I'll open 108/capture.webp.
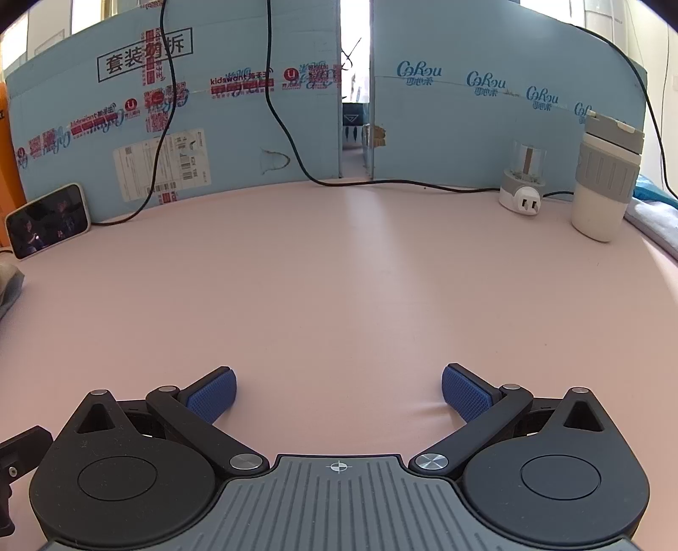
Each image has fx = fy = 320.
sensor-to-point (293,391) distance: 0.150 meters.
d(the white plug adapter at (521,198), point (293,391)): 0.318 meters.
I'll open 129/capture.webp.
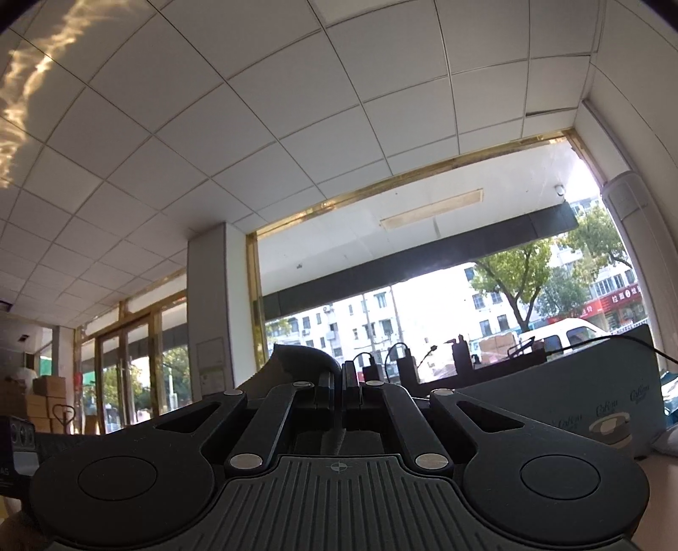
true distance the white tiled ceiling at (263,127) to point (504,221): 3.213 meters.
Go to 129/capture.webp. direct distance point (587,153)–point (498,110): 0.991 meters.
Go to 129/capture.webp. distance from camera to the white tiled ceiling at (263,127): 1.769 meters.
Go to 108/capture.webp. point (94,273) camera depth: 0.239 meters.
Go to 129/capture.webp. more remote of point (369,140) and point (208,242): Point (208,242).
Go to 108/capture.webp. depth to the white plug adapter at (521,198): 0.306 meters.
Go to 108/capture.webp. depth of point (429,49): 0.282 meters.
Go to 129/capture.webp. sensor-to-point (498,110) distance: 1.829 meters.
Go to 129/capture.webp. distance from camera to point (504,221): 3.635 meters.
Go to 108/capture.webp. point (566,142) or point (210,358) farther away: Point (566,142).
